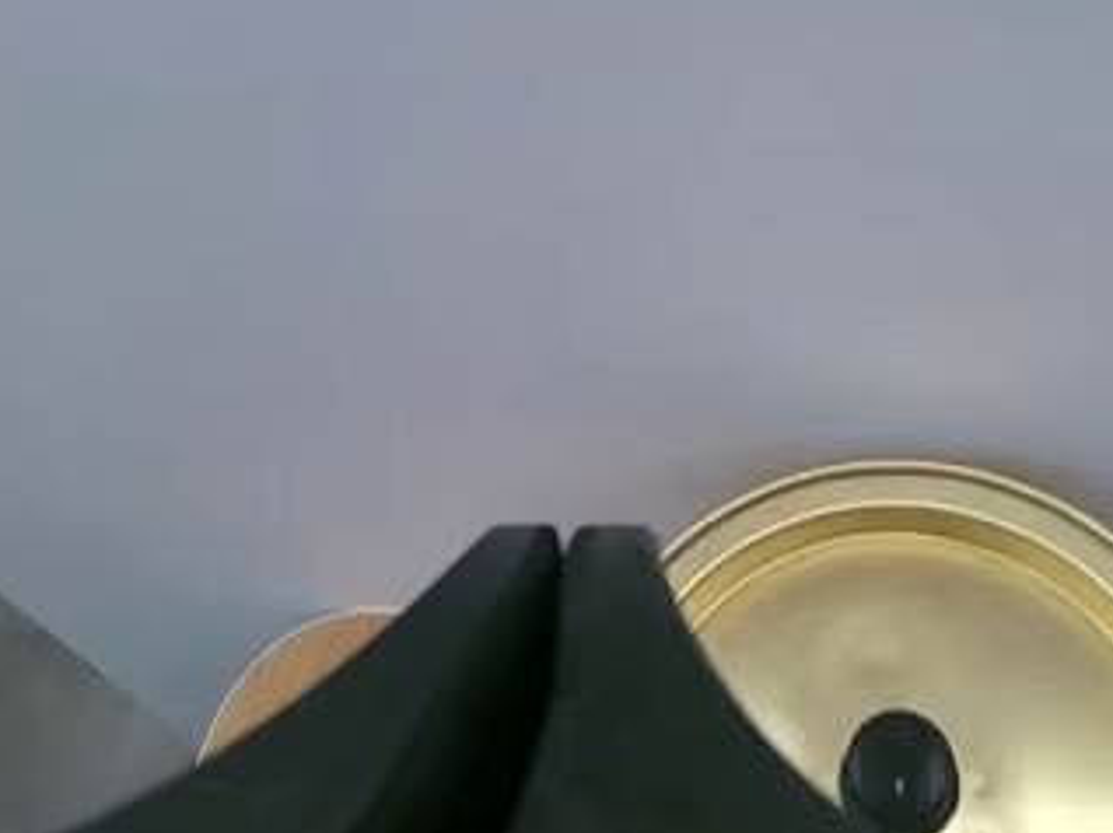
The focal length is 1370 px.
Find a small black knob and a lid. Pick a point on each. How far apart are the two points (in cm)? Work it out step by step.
Small black knob: pixel (897, 768), depth ≈ 33.4 cm
Lid: pixel (960, 659), depth ≈ 35.1 cm
Gap across the image ≈ 2.8 cm
Depth gap = 35.1 - 33.4 = 1.7 cm
Total distance = √(gap across the image² + depth gap²) = √(2.8² + 1.7²) = 3.3 cm
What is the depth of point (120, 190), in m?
0.336
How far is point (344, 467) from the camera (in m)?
0.427
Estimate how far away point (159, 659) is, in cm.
56.6
